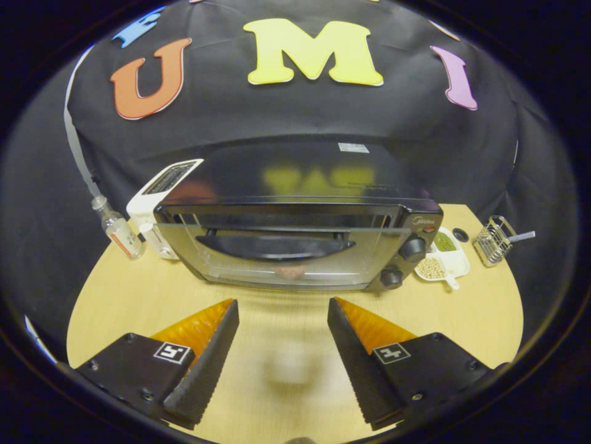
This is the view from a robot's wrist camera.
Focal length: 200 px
1. Estimate how far from the lens the long dark handle at (x=274, y=246) is.
(A) 311 mm (B) 912 mm (C) 182 mm (D) 533 mm
(C) 182 mm
2. From the camera's point of view, is the surface at (x=337, y=282) or the surface at (x=350, y=208) farther away?
(A) the surface at (x=337, y=282) (B) the surface at (x=350, y=208)
(A) the surface at (x=337, y=282)
3. Out of the surface at (x=252, y=97) and the surface at (x=265, y=179), which is closer in?
(A) the surface at (x=265, y=179) (B) the surface at (x=252, y=97)
(A) the surface at (x=265, y=179)
4. Is the surface at (x=133, y=232) set back farther from the camera than the surface at (x=426, y=325)?
(A) Yes (B) No
(A) Yes
5. How far into the scene is the surface at (x=188, y=296), counting from the camera?
(A) 296 mm (B) 607 mm (C) 145 mm (D) 71 mm
(A) 296 mm
6. Estimate, in the real 3D scene, the distance from the surface at (x=337, y=282) to the long dark handle at (x=274, y=246).
(A) 135 mm (B) 632 mm (C) 293 mm
(A) 135 mm
7. How far are the surface at (x=265, y=179) and the surface at (x=188, y=296) from each other?
(A) 140 mm (B) 273 mm
(B) 273 mm
